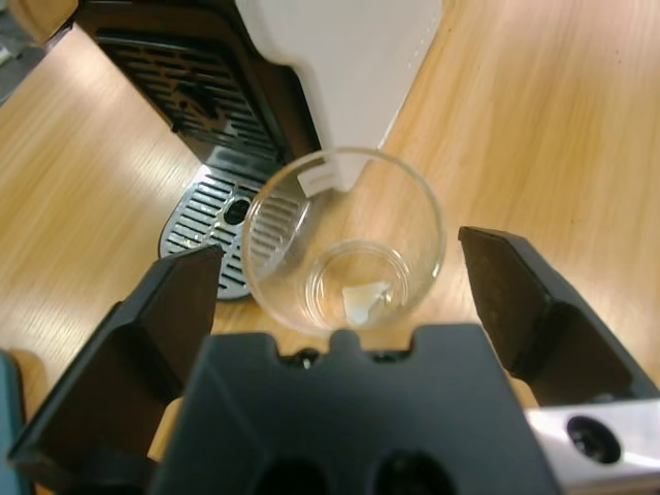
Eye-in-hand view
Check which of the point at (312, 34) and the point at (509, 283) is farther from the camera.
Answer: the point at (312, 34)
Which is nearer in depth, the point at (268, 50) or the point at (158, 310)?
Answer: the point at (158, 310)
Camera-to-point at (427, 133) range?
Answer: 0.213 metres
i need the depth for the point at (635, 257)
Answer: 0.163 metres
